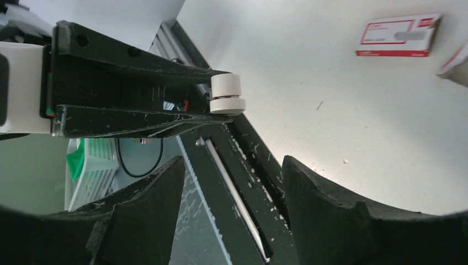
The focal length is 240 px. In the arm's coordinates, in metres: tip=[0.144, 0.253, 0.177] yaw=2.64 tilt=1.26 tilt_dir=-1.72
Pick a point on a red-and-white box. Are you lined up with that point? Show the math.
Red-and-white box: at (400, 36)
Spot straight below the gripper: (346, 170)
Offset right in the image ~ 0.072 m
Offset up in the image ~ 0.128 m
Image right, in the arm's axes = (cos(yaw), sin(yaw)) = (cos(2.64), sin(2.64)) = (-0.877, 0.481)
Image up, in the arm's axes = (-sin(yaw), cos(yaw)) = (-0.481, -0.877)
Move = offset right * image right + offset up * image up = 0.072 * (-0.877, 0.481) + 0.128 * (-0.481, -0.877) = (-0.125, -0.078) m
Target = tip + move = (0.144, 0.253) + (-0.125, -0.078) = (0.019, 0.175) m
Distance to move = sqrt((-0.125)**2 + (-0.078)**2) = 0.147 m
Lined up (within 0.02 m)? 0.147 >= 0.02, so no
